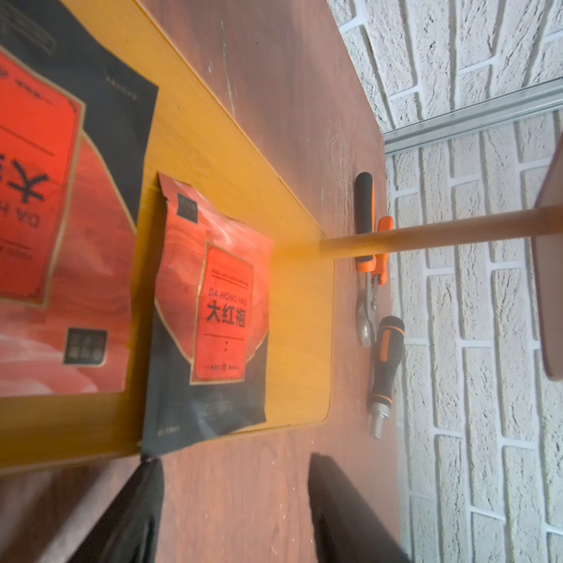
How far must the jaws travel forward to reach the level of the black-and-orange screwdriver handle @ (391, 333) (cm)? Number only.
27.8
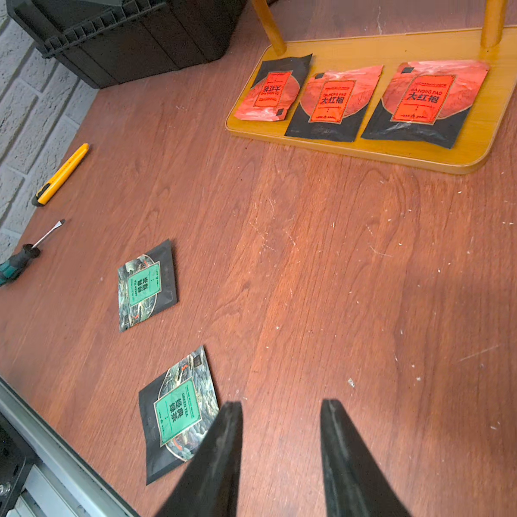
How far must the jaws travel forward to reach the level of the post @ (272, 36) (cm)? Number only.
37.7
